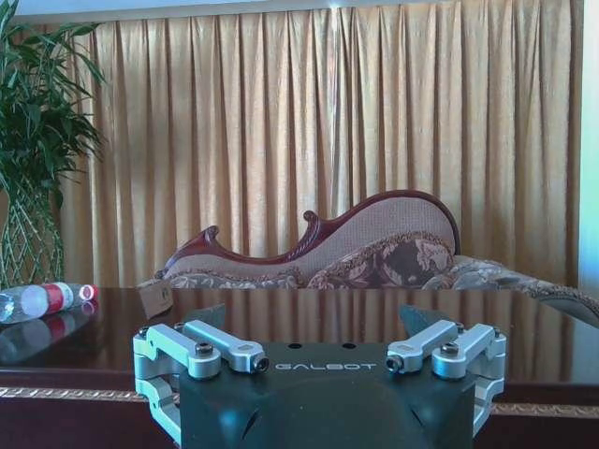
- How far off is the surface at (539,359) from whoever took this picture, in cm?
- 47.9 centimeters
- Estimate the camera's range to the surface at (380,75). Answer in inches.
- 99.4 inches
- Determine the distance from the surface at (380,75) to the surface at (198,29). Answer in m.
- 1.317 meters
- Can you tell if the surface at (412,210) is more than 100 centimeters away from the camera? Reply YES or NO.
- YES
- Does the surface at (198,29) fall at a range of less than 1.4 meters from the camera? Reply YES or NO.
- NO
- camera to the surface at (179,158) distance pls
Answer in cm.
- 263.6 centimeters
